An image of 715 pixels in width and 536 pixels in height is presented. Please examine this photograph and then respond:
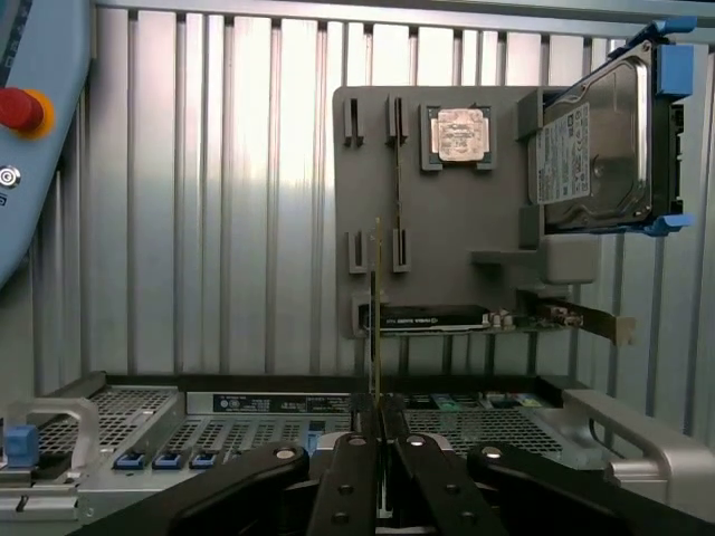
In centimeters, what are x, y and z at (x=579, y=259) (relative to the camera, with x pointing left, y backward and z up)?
(-12.9, -25.3, 0.8)

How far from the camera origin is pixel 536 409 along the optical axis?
0.350 m

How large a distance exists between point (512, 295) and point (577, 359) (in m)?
0.092

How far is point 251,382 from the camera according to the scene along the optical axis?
1.217 ft

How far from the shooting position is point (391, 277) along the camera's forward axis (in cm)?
38.1

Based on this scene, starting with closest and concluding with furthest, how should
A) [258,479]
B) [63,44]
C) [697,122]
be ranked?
[258,479] < [63,44] < [697,122]

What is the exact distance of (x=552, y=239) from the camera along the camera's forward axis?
254 mm

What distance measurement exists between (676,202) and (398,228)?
0.626ft

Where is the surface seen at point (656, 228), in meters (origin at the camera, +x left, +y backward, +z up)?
(-0.168, -0.243, 0.025)

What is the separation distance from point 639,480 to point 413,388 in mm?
177

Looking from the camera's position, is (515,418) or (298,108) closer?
(515,418)

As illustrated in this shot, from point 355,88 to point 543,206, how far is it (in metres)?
0.185

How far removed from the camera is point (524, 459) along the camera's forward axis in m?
0.099

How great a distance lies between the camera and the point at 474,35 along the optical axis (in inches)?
15.27

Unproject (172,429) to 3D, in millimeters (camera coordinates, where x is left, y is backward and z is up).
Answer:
(139, -332, -118)

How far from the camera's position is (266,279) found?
1.262 ft

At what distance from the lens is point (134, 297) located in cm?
37.8

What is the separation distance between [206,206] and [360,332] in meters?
0.172

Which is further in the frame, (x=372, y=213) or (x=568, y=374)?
(x=568, y=374)

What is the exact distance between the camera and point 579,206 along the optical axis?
1.004 ft

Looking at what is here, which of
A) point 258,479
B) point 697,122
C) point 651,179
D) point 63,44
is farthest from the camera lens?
point 697,122

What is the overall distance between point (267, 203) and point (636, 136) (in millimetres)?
272
